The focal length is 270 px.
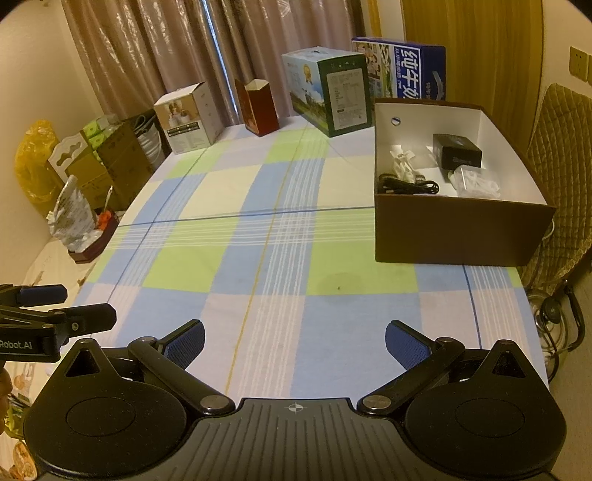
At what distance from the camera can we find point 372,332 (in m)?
0.306

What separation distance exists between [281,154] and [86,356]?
2.042ft

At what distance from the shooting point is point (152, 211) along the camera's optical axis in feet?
1.925

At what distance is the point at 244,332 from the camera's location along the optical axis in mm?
339

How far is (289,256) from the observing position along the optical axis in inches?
16.25

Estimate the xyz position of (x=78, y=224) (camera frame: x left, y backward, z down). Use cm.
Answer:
(101.8, -100.3, -15.0)

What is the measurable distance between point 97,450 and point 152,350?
0.048 m

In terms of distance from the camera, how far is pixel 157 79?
4.272ft

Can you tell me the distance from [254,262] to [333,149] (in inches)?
13.60

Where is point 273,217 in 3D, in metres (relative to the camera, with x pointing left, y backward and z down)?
(0.037, -0.481, -0.068)

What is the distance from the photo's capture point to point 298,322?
33.5 centimetres

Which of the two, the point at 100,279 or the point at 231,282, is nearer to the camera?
the point at 231,282

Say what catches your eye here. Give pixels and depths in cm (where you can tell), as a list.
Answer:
- black cable (407, 185)
- brown open box (459, 232): 29.4 cm
- small black box (457, 150): 39.5 cm

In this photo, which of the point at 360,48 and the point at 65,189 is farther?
the point at 65,189

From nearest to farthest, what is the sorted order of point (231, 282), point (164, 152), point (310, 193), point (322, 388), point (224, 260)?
point (322, 388)
point (231, 282)
point (224, 260)
point (310, 193)
point (164, 152)

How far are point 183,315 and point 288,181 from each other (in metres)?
0.327

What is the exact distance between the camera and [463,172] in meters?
0.377

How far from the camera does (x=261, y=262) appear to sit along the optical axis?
416 millimetres
